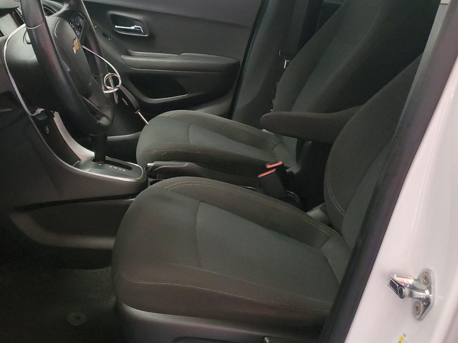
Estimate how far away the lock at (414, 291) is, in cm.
56.3
